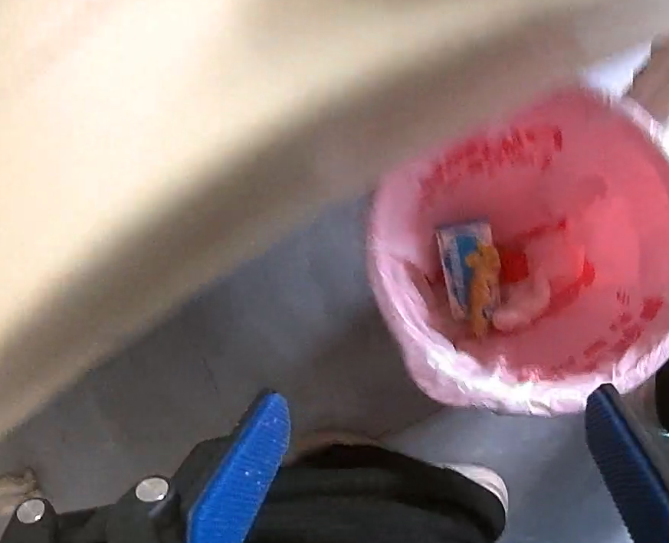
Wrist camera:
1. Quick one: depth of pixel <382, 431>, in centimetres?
About 57.2 centimetres
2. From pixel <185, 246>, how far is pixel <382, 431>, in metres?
About 0.467 metres
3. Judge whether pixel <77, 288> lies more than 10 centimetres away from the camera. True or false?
True
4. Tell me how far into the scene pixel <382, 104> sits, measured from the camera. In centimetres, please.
About 15.2 centimetres
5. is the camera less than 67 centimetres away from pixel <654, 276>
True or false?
True
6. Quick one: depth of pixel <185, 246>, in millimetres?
About 170 millimetres
